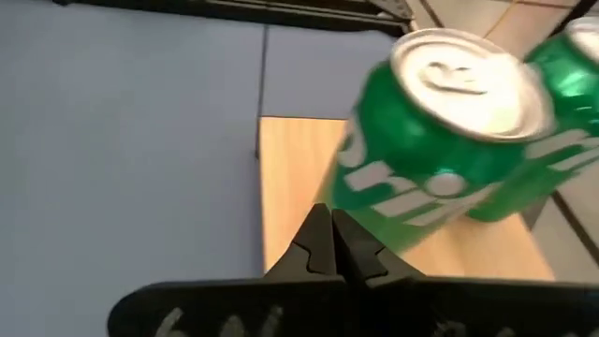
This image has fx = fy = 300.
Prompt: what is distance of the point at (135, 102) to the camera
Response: 0.288 metres.

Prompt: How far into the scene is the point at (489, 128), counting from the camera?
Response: 0.097 metres.

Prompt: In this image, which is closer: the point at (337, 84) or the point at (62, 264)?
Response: The point at (62, 264).

